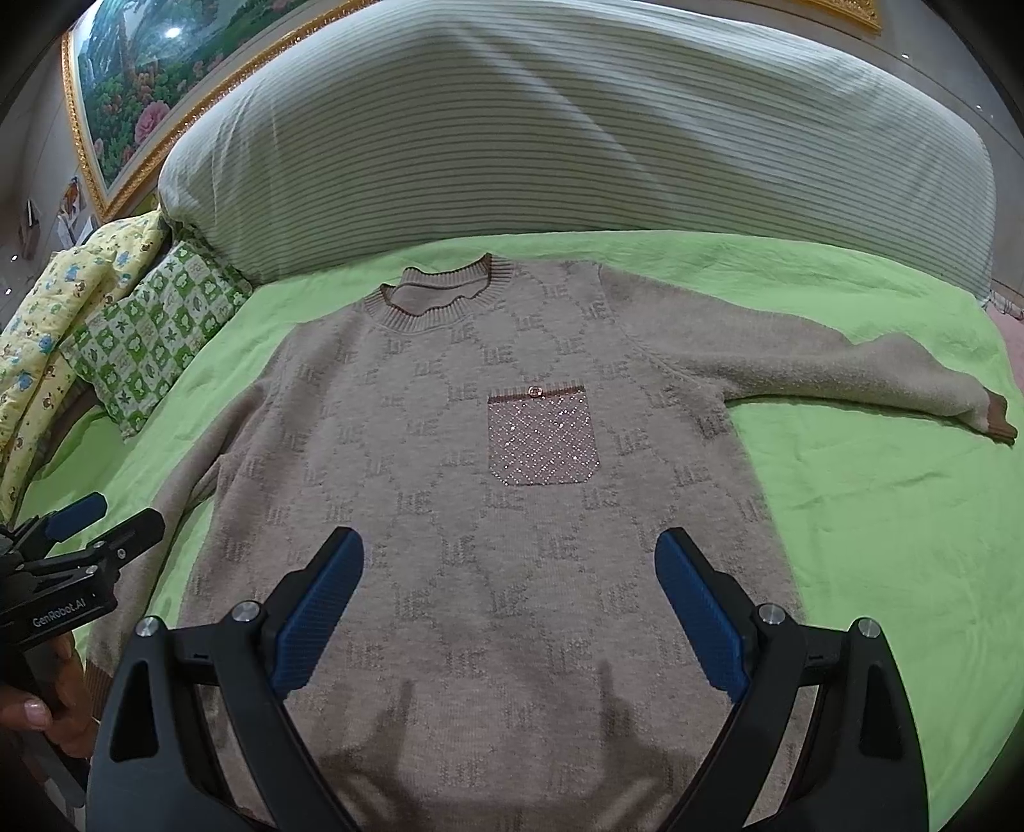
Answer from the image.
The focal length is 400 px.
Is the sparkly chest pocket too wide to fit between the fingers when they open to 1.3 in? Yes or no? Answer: yes
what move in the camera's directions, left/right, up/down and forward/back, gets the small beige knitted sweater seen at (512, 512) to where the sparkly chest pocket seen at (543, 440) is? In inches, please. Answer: right: 0.8 in, up: 1.7 in, forward: 1.2 in
